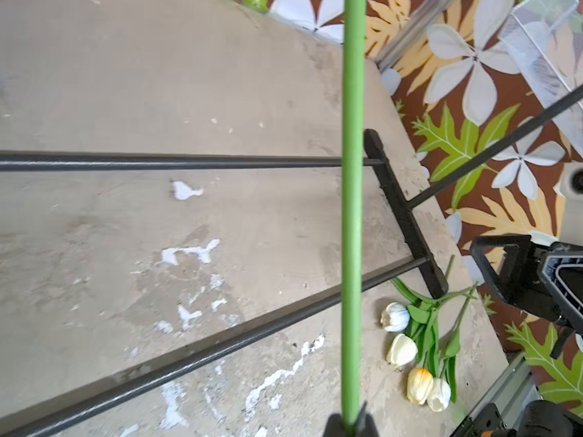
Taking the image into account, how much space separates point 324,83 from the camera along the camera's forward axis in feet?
2.15

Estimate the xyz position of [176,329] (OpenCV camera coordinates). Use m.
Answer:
(-0.099, 0.094, 0.328)

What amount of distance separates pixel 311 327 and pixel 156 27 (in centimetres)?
39.7

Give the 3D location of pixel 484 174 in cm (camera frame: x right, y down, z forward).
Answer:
(42.9, -9.2, 70.6)

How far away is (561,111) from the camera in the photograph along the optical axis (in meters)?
0.40

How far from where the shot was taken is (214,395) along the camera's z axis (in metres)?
0.32

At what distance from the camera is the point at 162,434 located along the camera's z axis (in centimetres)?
28.6

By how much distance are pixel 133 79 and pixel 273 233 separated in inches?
8.52

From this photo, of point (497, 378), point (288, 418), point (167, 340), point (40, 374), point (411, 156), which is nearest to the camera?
point (40, 374)

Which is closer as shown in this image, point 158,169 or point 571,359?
point 158,169

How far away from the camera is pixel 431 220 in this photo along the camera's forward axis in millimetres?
672

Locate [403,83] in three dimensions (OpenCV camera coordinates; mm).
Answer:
(291, -324, 864)

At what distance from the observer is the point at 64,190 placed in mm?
334

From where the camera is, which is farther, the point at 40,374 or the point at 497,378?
the point at 497,378

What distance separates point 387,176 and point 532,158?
31.1cm

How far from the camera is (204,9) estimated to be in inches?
21.68

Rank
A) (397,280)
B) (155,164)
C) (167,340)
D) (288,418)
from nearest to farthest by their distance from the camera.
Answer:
(167,340), (288,418), (155,164), (397,280)

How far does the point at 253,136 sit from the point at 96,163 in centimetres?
19.3

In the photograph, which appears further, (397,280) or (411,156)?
(411,156)

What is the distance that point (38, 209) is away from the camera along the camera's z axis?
31.7 centimetres

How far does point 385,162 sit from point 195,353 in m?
0.44

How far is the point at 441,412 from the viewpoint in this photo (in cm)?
45.8

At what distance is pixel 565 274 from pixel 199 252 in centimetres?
33.2
